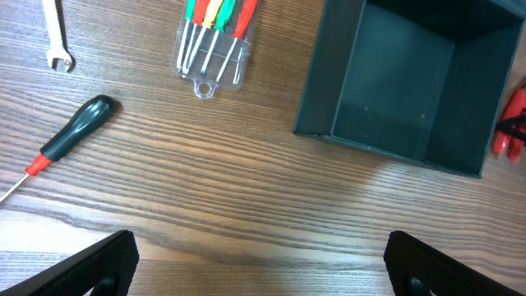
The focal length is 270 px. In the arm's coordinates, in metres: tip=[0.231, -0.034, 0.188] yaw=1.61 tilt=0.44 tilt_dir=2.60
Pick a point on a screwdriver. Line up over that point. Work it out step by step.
Screwdriver: pixel (94, 113)
Spot straight below the gripper: (216, 162)
Gap right in the picture ≈ -0.111 m
Gap up in the picture ≈ 0.050 m
Picture right, in the arm's axes = (cos(yaw), sin(yaw)) = (cos(1.61), sin(1.61)) = (-0.039, 0.999)
Picture up, in the arm's axes = (-sin(yaw), cos(yaw)) = (-0.999, -0.039)
Move = gap right * picture right + gap up * picture up = -0.111 * (-0.039, 0.999) + 0.050 * (-0.999, -0.039) = (-0.046, -0.113) m
Target = tip + move = (0.231, -0.034) + (-0.046, -0.113) = (0.185, -0.147) m
Distance to move = sqrt((-0.046)^2 + (-0.113)^2) = 0.122 m
Lined up before moving (within 0.02 m)? 0.122 >= 0.02, so no
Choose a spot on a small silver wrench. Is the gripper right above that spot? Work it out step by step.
Small silver wrench: pixel (57, 53)
Spot straight below the gripper: (216, 162)
Gap right in the picture ≈ -0.143 m
Gap up in the picture ≈ 0.105 m
Picture right, in the arm's axes = (cos(yaw), sin(yaw)) = (cos(1.61), sin(1.61)) = (-0.039, 0.999)
Picture up, in the arm's axes = (-sin(yaw), cos(yaw)) = (-0.999, -0.039)
Move = gap right * picture right + gap up * picture up = -0.143 * (-0.039, 0.999) + 0.105 * (-0.999, -0.039) = (-0.099, -0.147) m
Target = tip + move = (0.231, -0.034) + (-0.099, -0.147) = (0.132, -0.181) m
Distance to move = sqrt((-0.099)^2 + (-0.147)^2) = 0.177 m
Lined up (within 0.02 m)? 0.177 >= 0.02, so no
